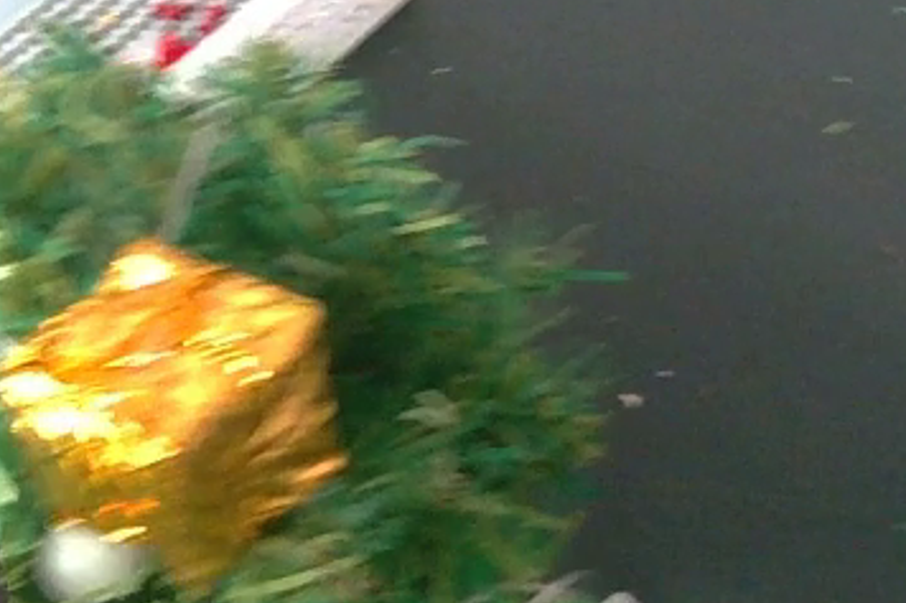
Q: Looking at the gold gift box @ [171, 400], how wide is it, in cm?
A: 4.7cm
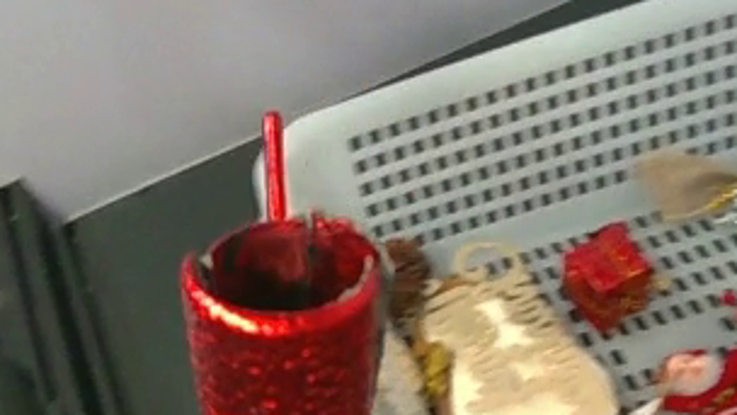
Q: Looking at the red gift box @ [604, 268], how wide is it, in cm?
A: 4.0cm
